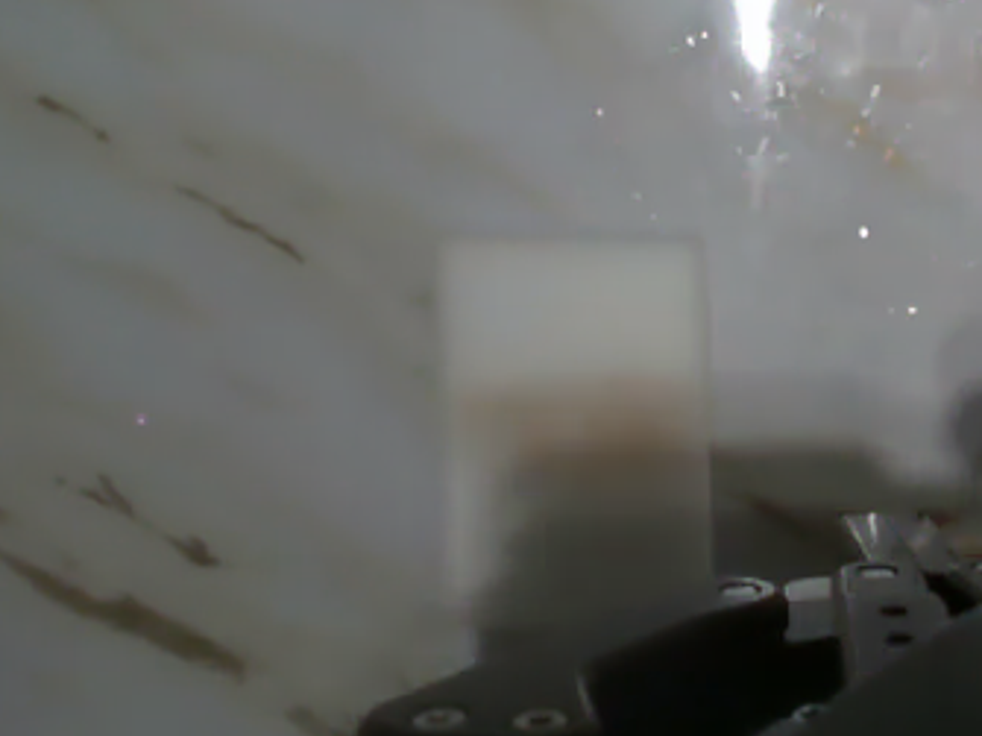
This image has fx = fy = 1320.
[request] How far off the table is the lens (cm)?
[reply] 35.1 cm
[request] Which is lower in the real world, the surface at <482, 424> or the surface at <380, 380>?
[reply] the surface at <380, 380>
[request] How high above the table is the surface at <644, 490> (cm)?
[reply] 2.6 cm
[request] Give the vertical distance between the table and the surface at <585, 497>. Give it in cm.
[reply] 2.7 cm
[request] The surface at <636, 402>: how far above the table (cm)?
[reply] 2.7 cm
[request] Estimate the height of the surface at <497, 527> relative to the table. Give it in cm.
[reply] 2.7 cm
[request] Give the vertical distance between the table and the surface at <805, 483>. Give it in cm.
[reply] 0.0 cm
